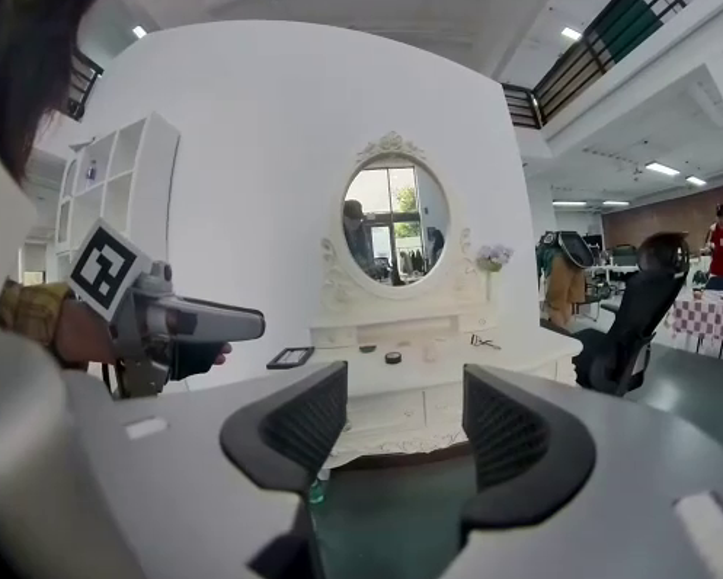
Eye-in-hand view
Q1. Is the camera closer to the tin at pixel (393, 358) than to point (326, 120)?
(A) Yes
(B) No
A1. A

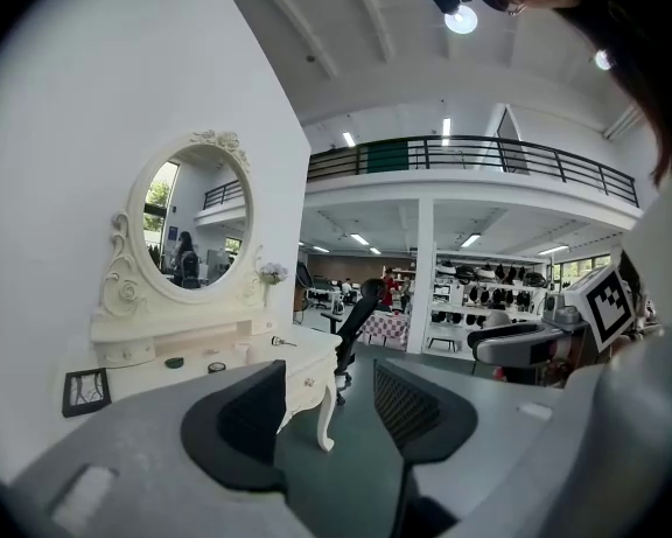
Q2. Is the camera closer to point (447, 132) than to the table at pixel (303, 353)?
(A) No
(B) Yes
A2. A

